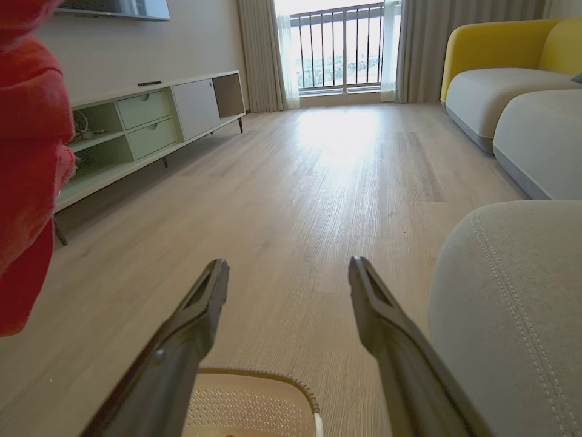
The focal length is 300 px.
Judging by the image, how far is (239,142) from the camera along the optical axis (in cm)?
232.2

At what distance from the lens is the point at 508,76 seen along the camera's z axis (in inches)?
62.58

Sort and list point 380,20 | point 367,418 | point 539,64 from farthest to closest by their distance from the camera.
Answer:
point 380,20, point 539,64, point 367,418

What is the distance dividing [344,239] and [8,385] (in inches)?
38.00

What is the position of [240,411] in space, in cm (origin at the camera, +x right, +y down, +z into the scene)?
(-7.7, 29.2, 44.9)

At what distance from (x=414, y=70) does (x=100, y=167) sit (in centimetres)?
288.9

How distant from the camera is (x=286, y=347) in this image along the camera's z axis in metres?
0.671

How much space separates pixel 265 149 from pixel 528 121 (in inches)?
57.22

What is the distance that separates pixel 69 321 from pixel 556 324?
1.039 m

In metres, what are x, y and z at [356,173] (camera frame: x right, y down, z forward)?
(0.332, -0.224, 1.520)

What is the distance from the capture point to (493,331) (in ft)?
1.013

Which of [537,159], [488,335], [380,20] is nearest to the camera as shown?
[488,335]

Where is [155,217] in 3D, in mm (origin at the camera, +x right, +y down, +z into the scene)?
(-601, -3, 1317)

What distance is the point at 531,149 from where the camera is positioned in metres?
1.054

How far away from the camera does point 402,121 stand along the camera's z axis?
2.360m

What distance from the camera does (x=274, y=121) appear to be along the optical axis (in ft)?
9.536

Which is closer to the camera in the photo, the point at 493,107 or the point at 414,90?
the point at 493,107

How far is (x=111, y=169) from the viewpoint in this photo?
1413 mm

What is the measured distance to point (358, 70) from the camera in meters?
3.212

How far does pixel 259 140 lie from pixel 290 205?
1203mm

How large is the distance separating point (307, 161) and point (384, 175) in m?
0.497

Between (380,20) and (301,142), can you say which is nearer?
(301,142)

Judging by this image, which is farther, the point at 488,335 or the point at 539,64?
the point at 539,64
